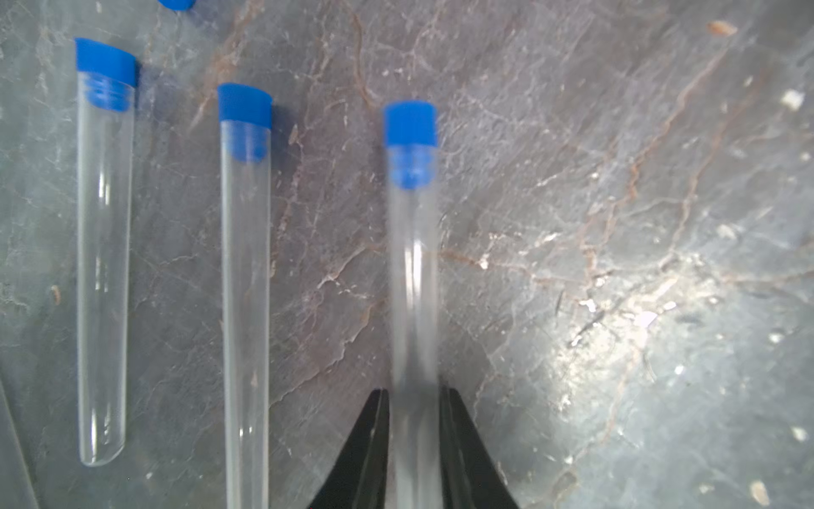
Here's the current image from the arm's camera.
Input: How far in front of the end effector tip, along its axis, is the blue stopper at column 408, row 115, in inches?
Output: Looks like 1.4 in.
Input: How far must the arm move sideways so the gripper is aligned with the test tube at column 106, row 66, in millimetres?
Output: 113 mm left, roughly.
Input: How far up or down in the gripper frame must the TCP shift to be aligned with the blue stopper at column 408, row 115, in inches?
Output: It's 3.2 in up.
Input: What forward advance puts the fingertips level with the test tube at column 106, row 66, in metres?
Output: It's 0.059 m.
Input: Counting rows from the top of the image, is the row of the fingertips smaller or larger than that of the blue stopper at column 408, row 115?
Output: The row number is larger for the fingertips.
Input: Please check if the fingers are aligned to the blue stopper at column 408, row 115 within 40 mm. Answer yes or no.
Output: No.
